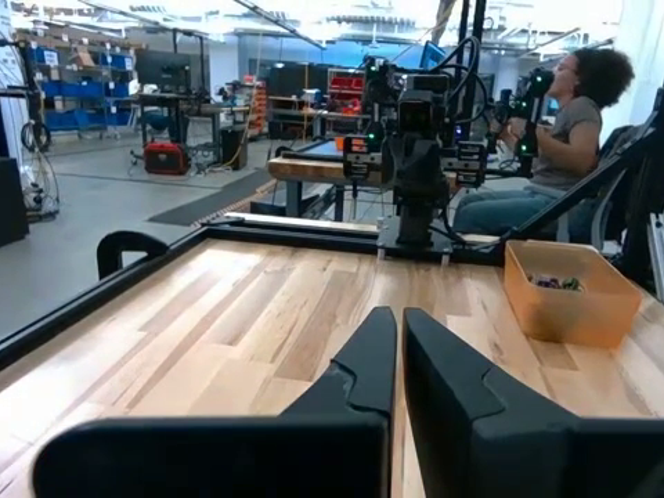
- the spot at pixel (x=433, y=292)/the spot at pixel (x=209, y=51) farther from lens: spot at pixel (x=209, y=51)
- depth to the spot at pixel (x=245, y=396) (centimeters): 40
- camera distance the spot at pixel (x=125, y=35) minus the spot at pixel (x=370, y=472) (centimeters): 536
- far object the spot at pixel (x=329, y=382) vs the spot at pixel (x=570, y=309): spot at pixel (x=570, y=309)
- 3D distance between the spot at pixel (x=245, y=396) and the spot at pixel (x=570, y=309) (centimeters): 35
- point-to-point distance the spot at pixel (x=370, y=472)–the spot at pixel (x=433, y=292) (centimeters): 61
